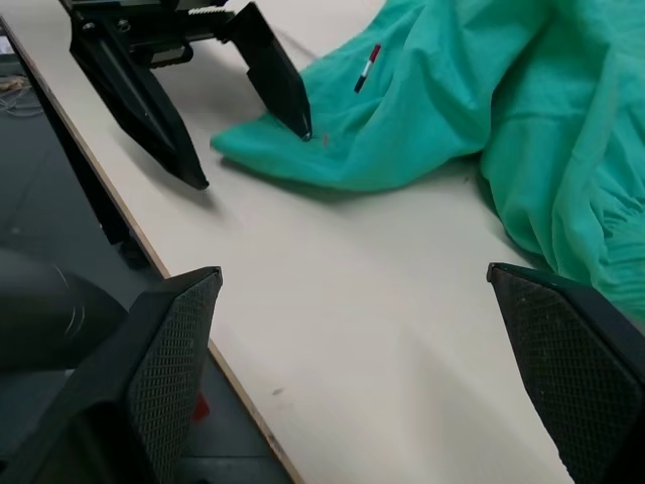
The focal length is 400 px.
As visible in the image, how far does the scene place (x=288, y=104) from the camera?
0.231 m

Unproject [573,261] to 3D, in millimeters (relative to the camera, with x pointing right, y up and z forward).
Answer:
(113, -9, 174)

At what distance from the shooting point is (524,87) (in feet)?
0.658

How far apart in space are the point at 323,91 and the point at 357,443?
0.636 feet

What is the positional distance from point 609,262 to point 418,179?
0.326ft

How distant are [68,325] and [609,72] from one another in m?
0.435

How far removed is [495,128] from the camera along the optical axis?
0.216 m

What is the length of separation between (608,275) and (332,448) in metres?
0.134

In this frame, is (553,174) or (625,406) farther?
(553,174)

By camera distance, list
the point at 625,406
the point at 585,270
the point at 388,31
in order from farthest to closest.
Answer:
the point at 388,31
the point at 585,270
the point at 625,406

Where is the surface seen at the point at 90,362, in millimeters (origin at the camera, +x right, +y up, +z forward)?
(-36, -19, 62)

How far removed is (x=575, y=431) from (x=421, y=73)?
0.575ft

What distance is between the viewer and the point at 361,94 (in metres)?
0.240

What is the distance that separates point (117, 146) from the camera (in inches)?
8.50

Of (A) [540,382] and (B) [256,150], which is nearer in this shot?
(A) [540,382]

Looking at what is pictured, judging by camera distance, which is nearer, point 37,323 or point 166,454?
point 166,454

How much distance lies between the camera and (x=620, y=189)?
199mm

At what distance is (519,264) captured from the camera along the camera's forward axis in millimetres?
196

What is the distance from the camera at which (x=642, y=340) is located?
6.3cm

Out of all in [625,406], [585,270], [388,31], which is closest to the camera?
[625,406]

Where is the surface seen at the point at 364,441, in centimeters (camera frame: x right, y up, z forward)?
(1.7, -7.0, 13.9)

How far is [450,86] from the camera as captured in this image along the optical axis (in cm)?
19.8

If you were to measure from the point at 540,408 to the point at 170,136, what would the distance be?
0.553 feet
